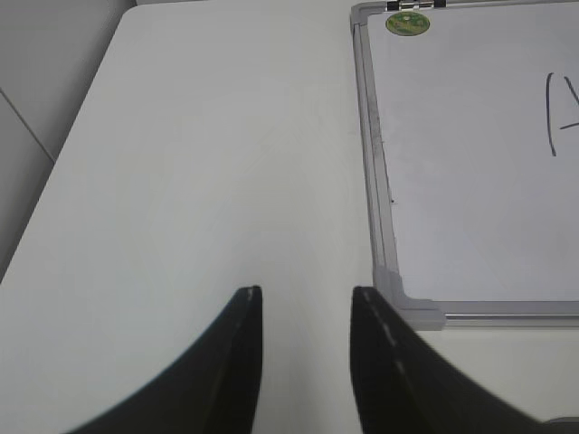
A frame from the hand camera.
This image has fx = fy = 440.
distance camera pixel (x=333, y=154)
approx. 45.9 centimeters
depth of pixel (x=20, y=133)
approx. 44.9 centimeters
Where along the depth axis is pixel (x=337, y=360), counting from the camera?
approx. 32.5 centimeters
